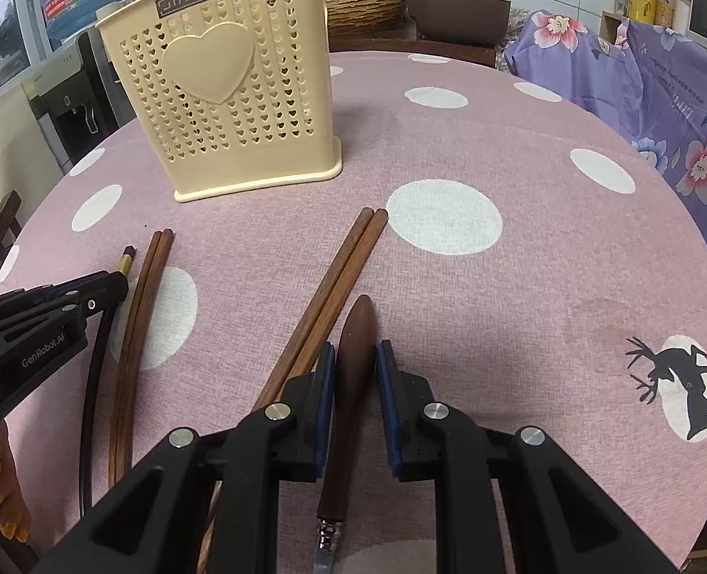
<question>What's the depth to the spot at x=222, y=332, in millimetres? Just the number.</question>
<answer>144</answer>
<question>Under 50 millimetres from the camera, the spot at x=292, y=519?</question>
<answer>No</answer>
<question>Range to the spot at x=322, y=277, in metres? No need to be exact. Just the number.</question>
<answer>0.16</answer>
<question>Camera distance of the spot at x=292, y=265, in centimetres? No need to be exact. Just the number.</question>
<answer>17</answer>
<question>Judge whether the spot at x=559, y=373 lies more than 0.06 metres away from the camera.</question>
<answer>Yes</answer>
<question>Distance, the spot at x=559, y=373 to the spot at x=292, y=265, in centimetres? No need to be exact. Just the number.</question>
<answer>14</answer>
